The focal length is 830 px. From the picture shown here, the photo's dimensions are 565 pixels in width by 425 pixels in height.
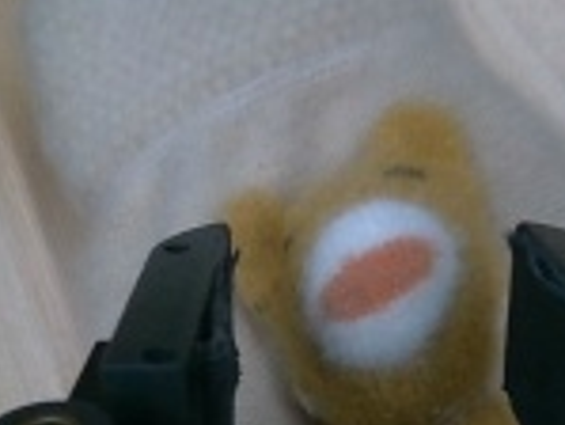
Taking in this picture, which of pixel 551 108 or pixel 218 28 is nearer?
pixel 218 28

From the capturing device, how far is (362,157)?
121mm

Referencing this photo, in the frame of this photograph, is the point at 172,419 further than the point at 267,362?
No

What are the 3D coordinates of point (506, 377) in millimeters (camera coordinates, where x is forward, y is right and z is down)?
(94, 26, 19)

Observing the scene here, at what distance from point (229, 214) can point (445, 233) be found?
35 mm

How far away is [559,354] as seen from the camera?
3.16 inches

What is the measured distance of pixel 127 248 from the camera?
120 millimetres

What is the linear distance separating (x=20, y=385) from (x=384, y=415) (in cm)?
9.1

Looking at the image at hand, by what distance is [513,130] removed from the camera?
11.1 centimetres

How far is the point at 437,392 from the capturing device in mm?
99

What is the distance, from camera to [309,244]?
107mm

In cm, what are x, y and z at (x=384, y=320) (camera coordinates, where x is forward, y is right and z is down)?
(10.0, 1.3, 1.3)

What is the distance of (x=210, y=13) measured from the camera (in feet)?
0.452

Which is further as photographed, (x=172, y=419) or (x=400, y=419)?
(x=400, y=419)

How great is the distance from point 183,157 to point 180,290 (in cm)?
5.0

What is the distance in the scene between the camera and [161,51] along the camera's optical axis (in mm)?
138

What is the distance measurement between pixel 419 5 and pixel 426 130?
2.8cm

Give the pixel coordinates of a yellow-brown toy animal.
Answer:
(381, 294)
